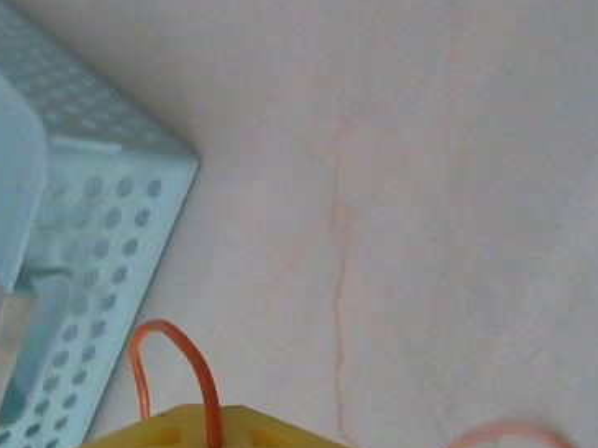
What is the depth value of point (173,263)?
288 millimeters
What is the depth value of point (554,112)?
187 millimeters
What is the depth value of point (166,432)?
81 millimeters
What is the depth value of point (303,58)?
242 millimeters
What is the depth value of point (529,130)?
191 millimeters
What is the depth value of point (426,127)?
211 millimeters
